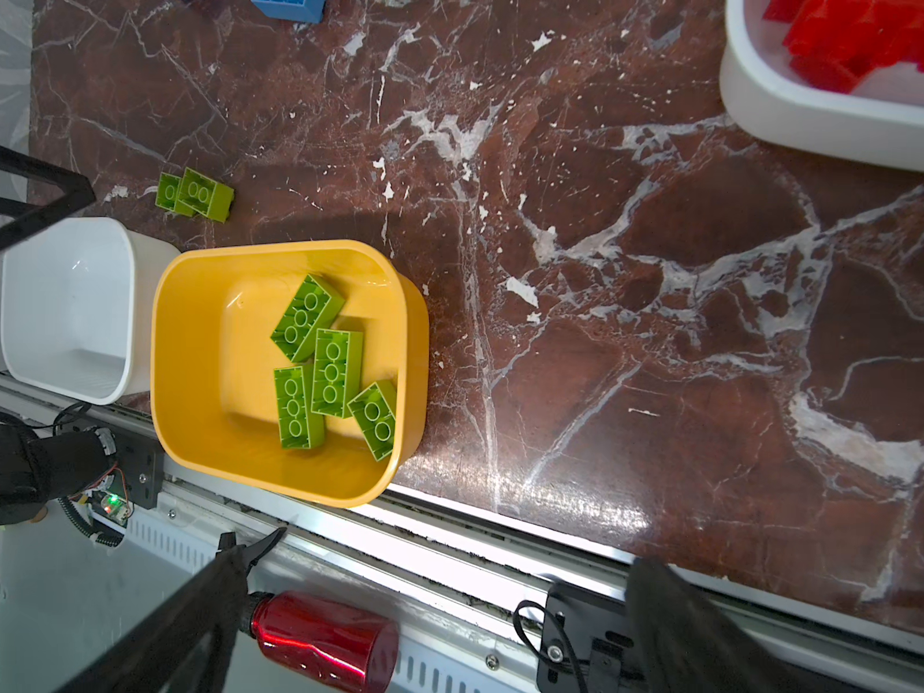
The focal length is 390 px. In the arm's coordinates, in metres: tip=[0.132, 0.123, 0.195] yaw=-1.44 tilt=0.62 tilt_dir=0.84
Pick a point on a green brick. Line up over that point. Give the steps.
Green brick: pixel (338, 350)
Where the gripper would land: (543, 424)
Offset right in the image ≈ -0.155 m
Offset up in the image ≈ 0.048 m
Image right, in the arm's axes = (cos(yaw), sin(yaw)) = (cos(-1.44), sin(-1.44)) = (0.130, -0.991)
Image up, in the arm's axes = (-sin(yaw), cos(yaw)) = (0.991, 0.130)
Move = offset right · image right + offset up · image up = -0.155 · (0.130, -0.991) + 0.048 · (0.991, 0.130) = (0.027, 0.160) m
New position = tip + move = (0.132, 0.123) + (0.027, 0.160) = (0.159, 0.283) m
Length of the move = √(0.027² + 0.160²) = 0.162 m
Already lined up (within 0.02 m)? 0.162 ≥ 0.02, so no
